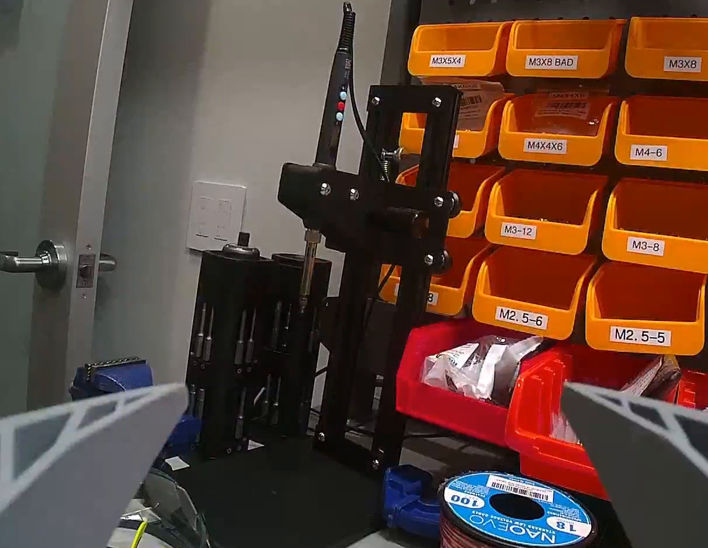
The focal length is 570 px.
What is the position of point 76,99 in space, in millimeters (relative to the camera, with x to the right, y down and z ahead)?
(-470, -290, 917)

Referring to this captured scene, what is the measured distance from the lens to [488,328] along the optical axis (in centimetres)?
51.6

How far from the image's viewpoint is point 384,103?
0.510 meters

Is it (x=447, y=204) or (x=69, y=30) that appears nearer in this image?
(x=447, y=204)

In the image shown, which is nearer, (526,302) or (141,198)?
(526,302)

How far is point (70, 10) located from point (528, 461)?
1.011 m

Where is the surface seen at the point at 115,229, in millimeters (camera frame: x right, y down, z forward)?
(-465, -84, 1090)

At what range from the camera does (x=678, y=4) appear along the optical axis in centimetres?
47.8

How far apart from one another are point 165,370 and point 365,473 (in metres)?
0.602

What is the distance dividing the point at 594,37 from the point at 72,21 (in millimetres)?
870

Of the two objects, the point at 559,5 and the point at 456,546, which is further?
the point at 559,5

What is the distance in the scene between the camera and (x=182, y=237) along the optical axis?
0.987 m

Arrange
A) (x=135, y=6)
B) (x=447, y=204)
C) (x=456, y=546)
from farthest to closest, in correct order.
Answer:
1. (x=135, y=6)
2. (x=447, y=204)
3. (x=456, y=546)

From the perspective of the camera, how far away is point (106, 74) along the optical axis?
2.960 feet

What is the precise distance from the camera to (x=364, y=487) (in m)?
0.499

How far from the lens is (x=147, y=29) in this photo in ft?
3.408

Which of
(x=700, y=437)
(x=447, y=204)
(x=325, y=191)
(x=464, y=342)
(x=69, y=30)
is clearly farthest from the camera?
(x=69, y=30)

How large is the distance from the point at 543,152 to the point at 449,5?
239mm

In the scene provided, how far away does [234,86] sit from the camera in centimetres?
91.8

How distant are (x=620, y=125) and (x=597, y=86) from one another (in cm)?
5.3

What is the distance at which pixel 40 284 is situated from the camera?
3.212ft

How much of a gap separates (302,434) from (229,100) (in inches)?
23.21

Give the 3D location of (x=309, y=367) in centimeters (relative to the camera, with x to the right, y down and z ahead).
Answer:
(-4.4, 9.5, 57.0)
